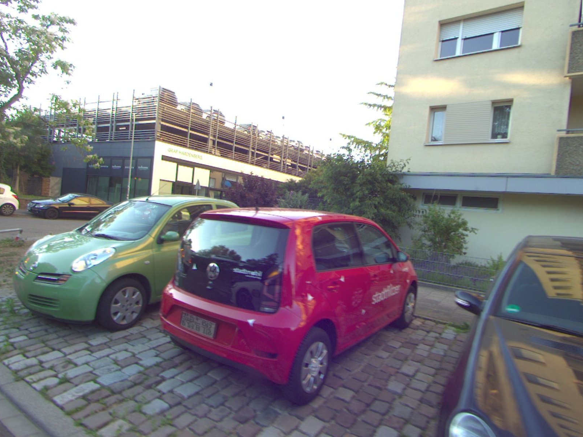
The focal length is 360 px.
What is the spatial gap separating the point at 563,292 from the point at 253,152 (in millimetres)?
40963

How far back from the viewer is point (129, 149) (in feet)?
95.1

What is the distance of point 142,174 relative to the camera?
28046mm

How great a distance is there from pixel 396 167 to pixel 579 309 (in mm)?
8946

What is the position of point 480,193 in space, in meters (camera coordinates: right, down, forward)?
(5.91, -0.74, 11.39)

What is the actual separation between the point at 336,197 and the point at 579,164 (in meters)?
6.53

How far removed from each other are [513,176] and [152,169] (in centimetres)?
2410

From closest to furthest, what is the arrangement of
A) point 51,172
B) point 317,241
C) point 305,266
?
point 305,266, point 317,241, point 51,172

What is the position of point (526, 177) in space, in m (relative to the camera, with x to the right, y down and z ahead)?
(6.46, -1.07, 10.02)

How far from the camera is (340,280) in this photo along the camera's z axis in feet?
10.2

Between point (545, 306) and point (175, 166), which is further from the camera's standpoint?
point (175, 166)

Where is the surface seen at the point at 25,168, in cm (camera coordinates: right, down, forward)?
(-2287, -410, 3065)

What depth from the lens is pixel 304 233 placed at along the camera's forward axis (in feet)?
9.50

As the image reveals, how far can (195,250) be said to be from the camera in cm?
329

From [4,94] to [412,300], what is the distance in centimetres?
2759

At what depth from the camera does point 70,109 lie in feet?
73.4

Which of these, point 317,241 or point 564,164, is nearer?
point 317,241

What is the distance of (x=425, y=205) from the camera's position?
1241 centimetres

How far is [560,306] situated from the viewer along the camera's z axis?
3211 millimetres

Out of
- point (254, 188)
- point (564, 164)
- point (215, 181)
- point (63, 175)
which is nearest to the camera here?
point (564, 164)

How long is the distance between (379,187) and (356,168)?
0.95 metres

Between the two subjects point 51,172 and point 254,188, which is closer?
point 254,188

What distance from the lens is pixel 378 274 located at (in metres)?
3.76
